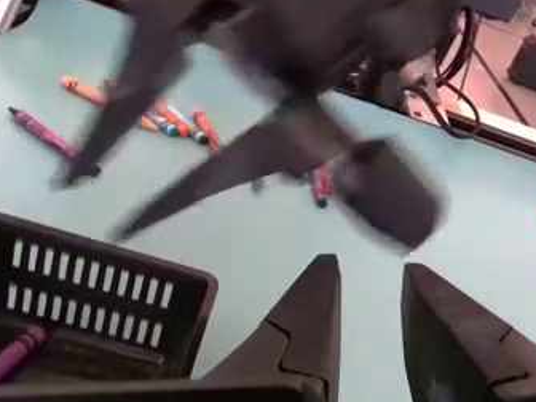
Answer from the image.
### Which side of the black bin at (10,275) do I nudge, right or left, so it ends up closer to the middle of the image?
left

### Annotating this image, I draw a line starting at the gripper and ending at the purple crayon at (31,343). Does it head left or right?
left

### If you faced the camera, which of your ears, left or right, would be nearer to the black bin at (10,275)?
right

